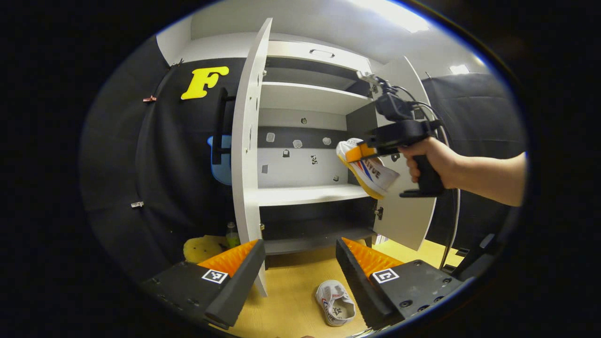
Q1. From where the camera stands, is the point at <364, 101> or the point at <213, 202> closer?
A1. point at <364, 101>

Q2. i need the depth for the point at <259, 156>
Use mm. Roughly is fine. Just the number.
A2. 681

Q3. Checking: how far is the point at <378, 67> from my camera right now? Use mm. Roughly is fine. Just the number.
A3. 467

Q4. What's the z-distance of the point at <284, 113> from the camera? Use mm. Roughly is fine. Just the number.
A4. 705

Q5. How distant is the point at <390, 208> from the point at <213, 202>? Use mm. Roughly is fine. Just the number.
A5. 842

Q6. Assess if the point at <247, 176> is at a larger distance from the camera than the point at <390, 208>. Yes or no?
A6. No

